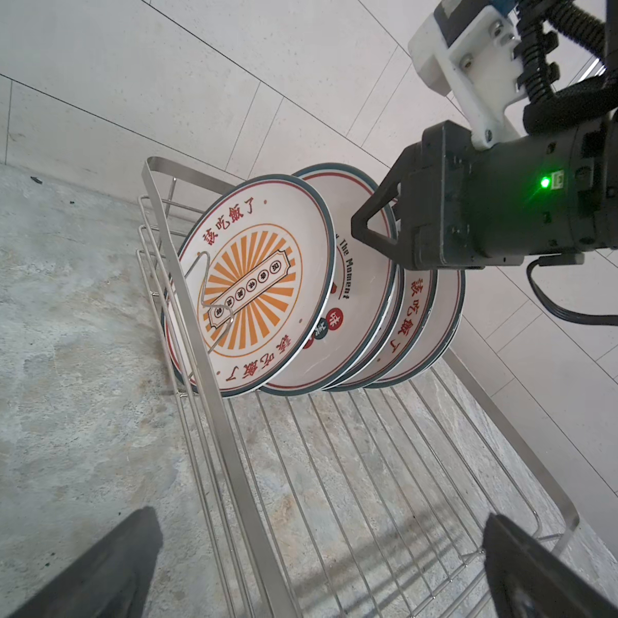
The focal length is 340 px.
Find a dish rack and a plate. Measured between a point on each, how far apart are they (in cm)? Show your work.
Dish rack: at (353, 487), depth ≈ 33.6 cm
Plate: at (359, 299), depth ≈ 27.0 cm
Offset across the image ≈ 16.6 cm
Depth offset = 33.6 − 27.0 = 6.6 cm
Straight-line distance = √(offset across the image² + depth offset²) = √(16.6² + 6.6²) = 17.9 cm
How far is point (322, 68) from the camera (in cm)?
47.2
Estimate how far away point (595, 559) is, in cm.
50.8
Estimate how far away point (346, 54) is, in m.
0.473
